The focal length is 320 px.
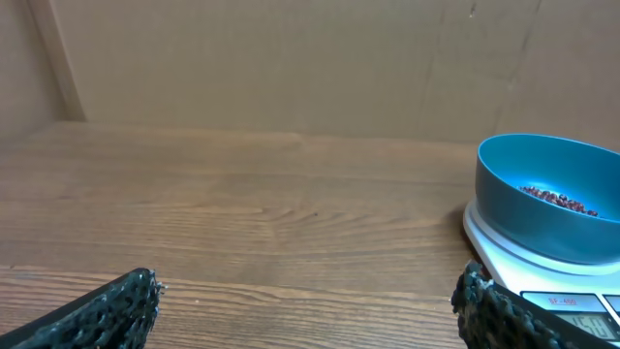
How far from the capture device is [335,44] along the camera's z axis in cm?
54.2

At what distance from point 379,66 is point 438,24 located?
11.3 centimetres

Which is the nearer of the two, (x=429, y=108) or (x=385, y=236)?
(x=385, y=236)

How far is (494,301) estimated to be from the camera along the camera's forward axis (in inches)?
3.13

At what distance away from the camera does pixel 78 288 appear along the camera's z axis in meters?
0.292

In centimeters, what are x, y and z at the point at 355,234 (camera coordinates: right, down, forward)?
(5.1, 6.9, 36.8)

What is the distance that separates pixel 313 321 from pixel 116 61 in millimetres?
588

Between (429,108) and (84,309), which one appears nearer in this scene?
(84,309)

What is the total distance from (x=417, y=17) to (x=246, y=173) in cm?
37.4

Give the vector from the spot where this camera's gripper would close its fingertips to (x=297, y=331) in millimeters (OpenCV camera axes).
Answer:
(-10, 96, 166)

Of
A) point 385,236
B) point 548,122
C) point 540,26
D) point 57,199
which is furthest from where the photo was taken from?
point 548,122

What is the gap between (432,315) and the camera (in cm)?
27.7

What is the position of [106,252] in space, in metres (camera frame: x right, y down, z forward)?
(-0.219, 0.082, 0.332)

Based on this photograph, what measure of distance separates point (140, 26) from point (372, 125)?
0.454m

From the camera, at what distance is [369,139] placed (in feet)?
2.004

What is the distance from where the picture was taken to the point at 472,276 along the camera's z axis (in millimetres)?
91

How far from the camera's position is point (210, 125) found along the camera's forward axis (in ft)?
2.083

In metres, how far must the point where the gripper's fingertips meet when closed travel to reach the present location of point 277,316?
0.201

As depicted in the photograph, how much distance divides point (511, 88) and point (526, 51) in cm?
6.3

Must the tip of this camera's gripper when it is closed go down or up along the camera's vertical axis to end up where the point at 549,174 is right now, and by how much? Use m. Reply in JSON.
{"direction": "up", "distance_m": 0.035}

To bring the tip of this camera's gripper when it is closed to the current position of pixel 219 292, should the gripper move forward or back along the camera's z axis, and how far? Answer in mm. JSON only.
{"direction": "forward", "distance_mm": 198}

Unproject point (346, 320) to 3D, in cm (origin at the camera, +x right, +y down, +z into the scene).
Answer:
(3.0, 12.5, 27.1)

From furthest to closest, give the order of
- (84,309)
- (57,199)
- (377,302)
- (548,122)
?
(548,122) > (57,199) > (377,302) > (84,309)

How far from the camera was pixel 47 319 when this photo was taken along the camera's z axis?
63mm

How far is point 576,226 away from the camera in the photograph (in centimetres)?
24.9

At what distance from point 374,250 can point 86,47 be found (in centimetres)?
62.2

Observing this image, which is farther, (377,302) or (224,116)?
(224,116)
